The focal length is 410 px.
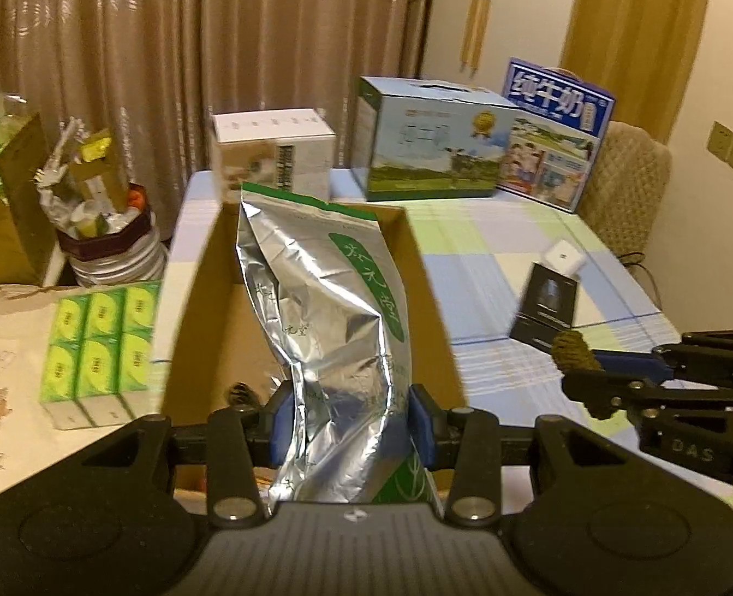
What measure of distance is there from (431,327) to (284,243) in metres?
0.226

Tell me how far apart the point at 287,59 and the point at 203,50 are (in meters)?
0.326

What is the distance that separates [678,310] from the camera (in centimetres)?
96.9

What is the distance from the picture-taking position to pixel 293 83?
1414 mm

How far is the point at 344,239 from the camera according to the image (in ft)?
0.554

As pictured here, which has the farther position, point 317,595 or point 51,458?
point 51,458

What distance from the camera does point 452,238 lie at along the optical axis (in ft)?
2.188

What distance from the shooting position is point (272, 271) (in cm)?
15.2

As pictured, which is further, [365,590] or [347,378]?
[347,378]

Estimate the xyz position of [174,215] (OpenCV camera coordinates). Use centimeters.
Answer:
(-82.8, -35.5, 160.0)

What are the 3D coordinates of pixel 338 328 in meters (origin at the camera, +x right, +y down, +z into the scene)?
(-0.010, 0.011, 0.144)

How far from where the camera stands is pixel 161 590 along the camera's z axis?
0.126 feet

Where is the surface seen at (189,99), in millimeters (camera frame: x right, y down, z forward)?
(-646, -728, 1272)

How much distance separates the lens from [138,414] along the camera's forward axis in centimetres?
59.9

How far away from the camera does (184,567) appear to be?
0.044 m

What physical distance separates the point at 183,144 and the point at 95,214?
25.80 inches

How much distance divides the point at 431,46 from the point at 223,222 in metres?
1.264

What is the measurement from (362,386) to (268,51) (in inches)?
59.49

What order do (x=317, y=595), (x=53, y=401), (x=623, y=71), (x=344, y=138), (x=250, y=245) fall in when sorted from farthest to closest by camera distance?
(x=344, y=138)
(x=623, y=71)
(x=53, y=401)
(x=250, y=245)
(x=317, y=595)

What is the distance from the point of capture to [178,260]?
1.761 feet

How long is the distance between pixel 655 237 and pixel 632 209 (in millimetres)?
170

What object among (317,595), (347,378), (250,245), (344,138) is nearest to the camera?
(317,595)

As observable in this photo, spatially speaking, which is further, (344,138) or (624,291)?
(344,138)
